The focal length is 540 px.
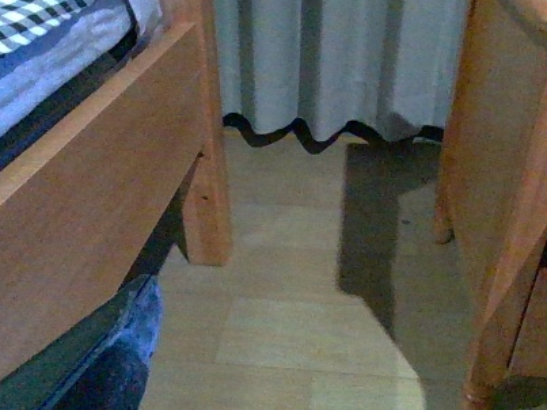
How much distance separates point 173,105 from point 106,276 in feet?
0.69

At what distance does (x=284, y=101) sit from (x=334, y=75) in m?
0.12

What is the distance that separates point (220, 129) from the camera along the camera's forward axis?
0.75m

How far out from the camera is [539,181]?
0.42 metres

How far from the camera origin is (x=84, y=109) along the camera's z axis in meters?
0.43

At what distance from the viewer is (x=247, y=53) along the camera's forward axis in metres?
1.05

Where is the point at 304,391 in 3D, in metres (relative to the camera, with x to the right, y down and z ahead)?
(0.039, 0.228, 0.668)

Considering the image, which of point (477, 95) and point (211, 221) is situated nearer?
point (477, 95)

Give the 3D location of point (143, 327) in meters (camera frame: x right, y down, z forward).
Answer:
(-0.022, 0.021, 0.096)

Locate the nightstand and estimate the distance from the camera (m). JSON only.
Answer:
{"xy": [523, 124], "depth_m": 0.428}

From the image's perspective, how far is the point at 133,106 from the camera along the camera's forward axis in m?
0.49

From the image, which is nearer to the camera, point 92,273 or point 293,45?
point 92,273

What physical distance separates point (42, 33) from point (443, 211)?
65.0 centimetres

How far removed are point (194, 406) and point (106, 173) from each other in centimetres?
34.2

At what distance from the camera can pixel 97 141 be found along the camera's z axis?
1.397 feet

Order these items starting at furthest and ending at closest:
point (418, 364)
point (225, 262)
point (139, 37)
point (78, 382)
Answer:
point (225, 262) → point (418, 364) → point (139, 37) → point (78, 382)

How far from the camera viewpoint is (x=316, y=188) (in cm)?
105.0

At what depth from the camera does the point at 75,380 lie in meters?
0.08
